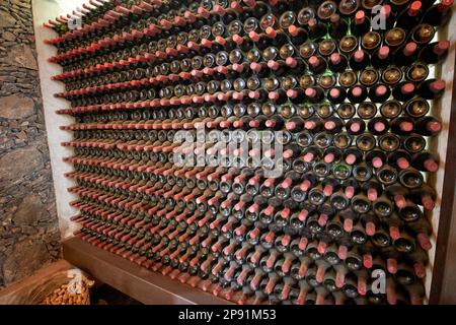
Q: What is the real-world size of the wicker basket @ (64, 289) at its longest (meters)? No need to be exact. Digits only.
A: 0.4
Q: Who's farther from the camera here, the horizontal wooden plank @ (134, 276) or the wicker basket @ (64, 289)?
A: wicker basket
